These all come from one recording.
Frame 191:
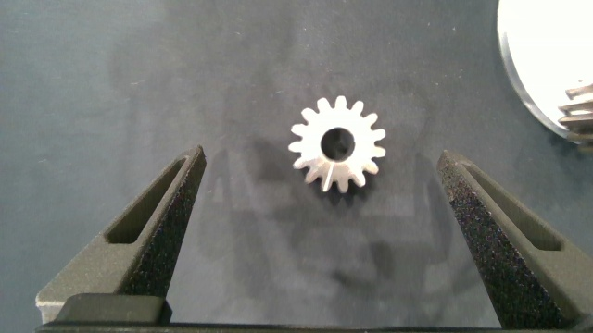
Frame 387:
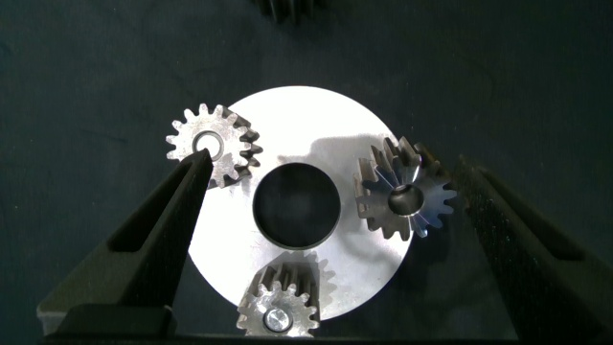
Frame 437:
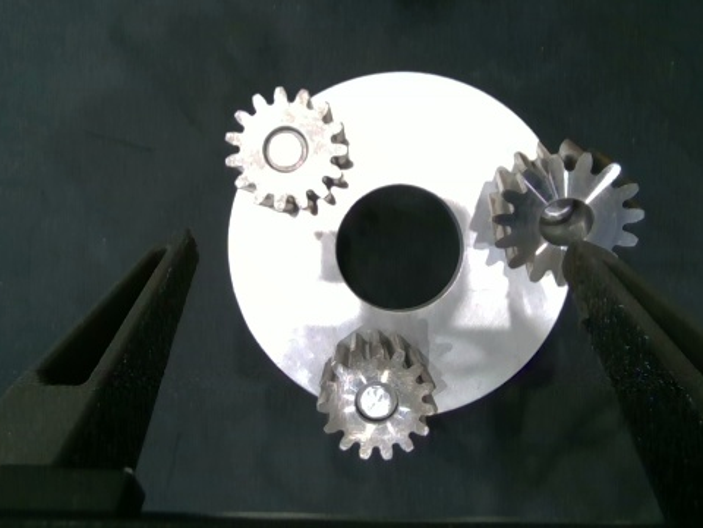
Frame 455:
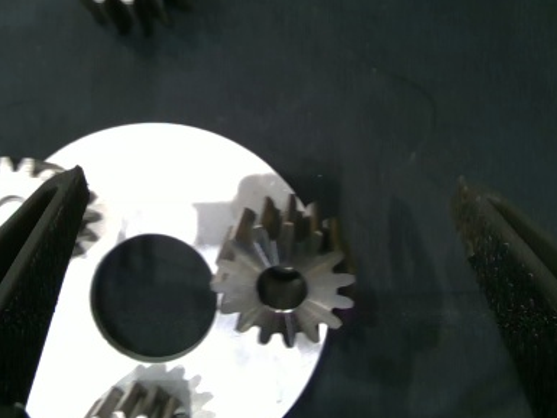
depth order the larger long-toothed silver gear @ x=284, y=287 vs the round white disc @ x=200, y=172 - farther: the round white disc
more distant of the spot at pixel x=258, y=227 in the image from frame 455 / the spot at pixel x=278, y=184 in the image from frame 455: the spot at pixel x=278, y=184 in the image from frame 455
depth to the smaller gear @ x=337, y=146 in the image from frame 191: 16 cm
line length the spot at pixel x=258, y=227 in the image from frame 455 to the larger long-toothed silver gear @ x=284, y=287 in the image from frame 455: 2 cm
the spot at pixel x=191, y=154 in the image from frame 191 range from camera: 12 cm
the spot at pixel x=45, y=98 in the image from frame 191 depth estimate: 16 cm
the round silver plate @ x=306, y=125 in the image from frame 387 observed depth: 18 cm
